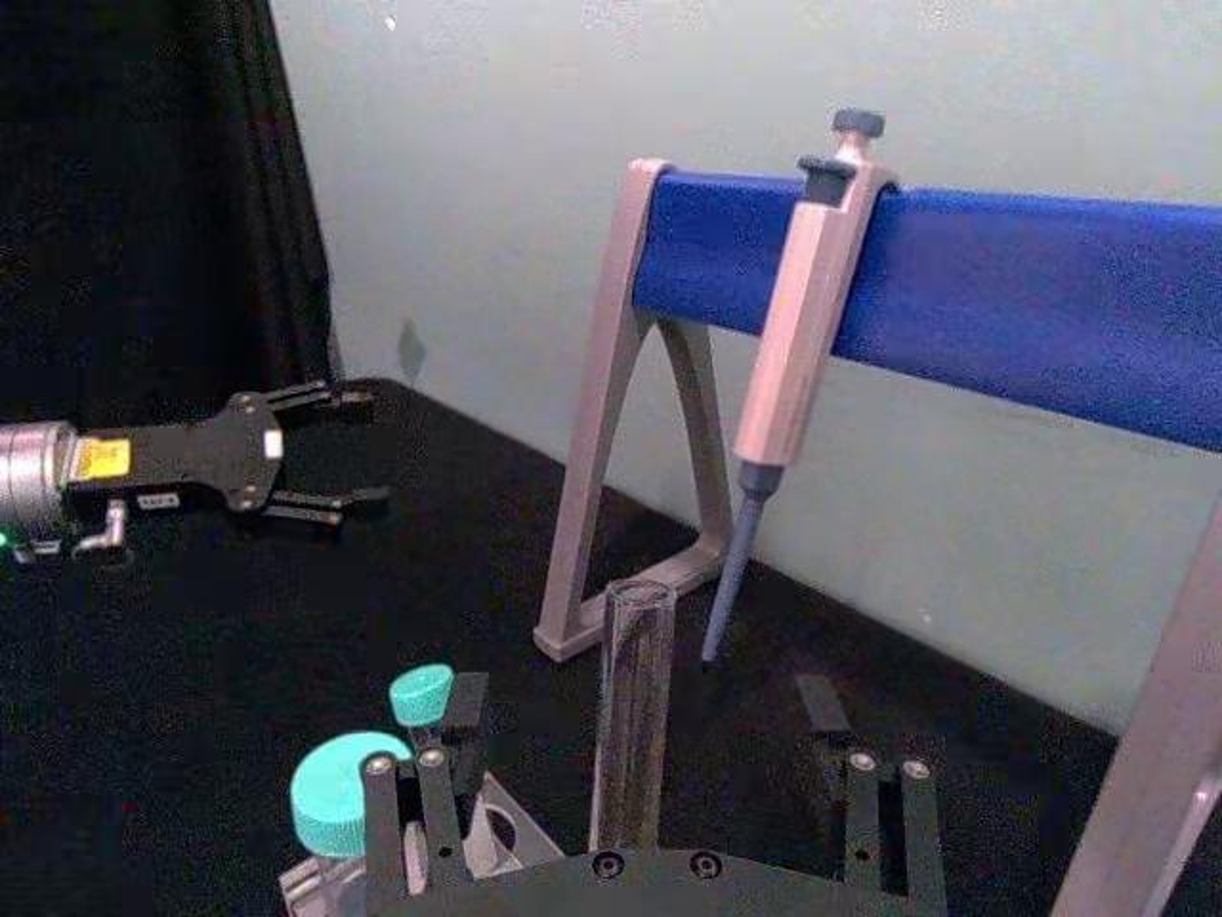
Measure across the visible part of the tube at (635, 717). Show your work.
Actual size ≈ 1.8 cm
Endpoints: (598, 715), (667, 720)
Apparent size = sqrt((667 - 598)^2 + (720 - 715)^2) = 69 px
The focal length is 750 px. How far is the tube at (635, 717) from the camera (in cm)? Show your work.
Depth = focal length * actual size / apparent size = 750 * 1.8 / 69 = 19.6 cm
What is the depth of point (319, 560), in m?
0.547
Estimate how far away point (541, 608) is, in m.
0.492
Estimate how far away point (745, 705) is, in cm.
40.7
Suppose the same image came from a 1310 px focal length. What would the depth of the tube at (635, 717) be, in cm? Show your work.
Depth = focal length * actual size / apparent size = 1310 * 1.8 / 69 = 34.2 cm
